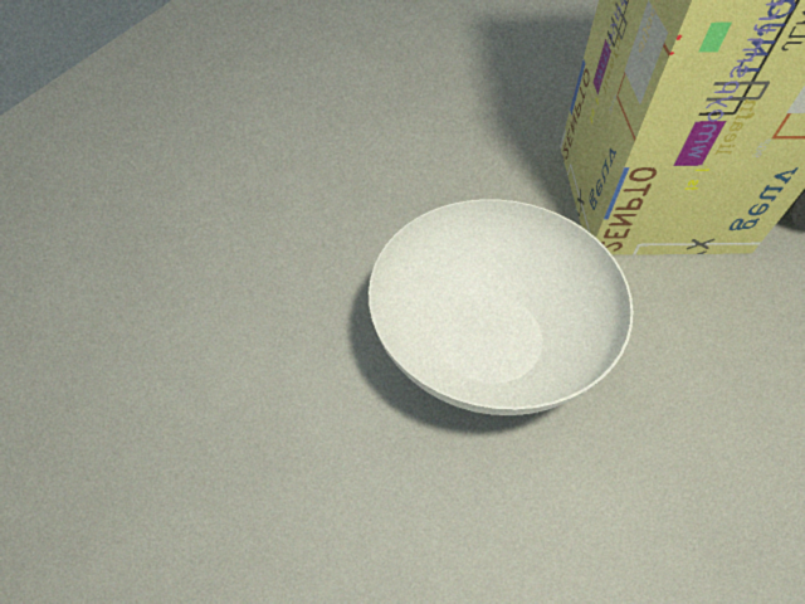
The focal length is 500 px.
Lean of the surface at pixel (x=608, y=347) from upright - 27 degrees
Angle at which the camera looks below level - 54 degrees
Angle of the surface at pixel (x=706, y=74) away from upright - 0 degrees
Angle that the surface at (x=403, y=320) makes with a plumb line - 45 degrees
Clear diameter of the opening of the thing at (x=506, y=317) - 12.8 cm
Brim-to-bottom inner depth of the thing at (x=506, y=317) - 4.4 cm
